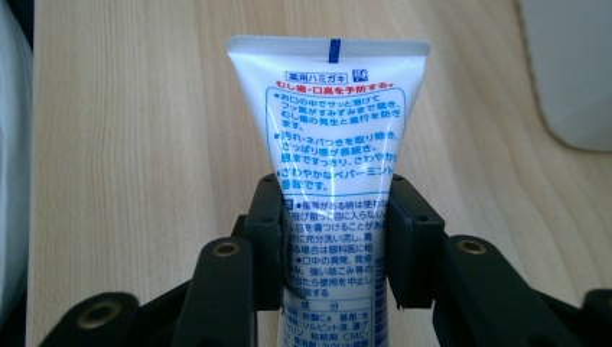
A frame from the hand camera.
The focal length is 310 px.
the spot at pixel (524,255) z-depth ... 143 mm.
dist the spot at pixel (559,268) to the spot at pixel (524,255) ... 16 mm.
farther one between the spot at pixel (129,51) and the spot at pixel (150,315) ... The spot at pixel (129,51).
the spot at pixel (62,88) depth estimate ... 156 mm.
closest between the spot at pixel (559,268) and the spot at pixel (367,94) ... The spot at pixel (367,94).
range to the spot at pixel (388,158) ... 82 mm.
